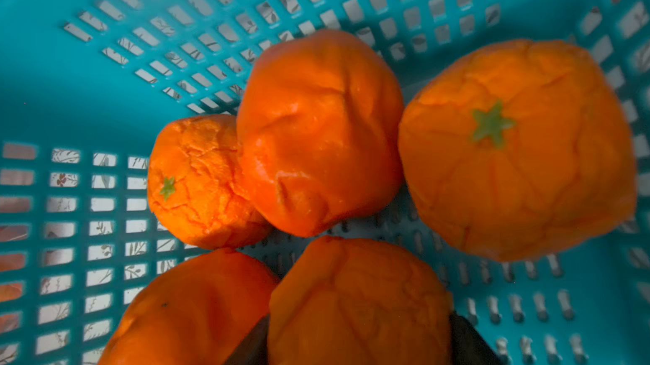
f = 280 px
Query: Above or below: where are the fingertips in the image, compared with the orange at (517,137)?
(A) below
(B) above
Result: A
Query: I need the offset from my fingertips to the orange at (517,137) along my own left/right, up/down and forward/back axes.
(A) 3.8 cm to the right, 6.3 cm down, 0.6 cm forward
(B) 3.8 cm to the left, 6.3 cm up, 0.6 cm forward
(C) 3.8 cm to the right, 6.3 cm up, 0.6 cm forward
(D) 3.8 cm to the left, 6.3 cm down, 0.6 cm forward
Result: C
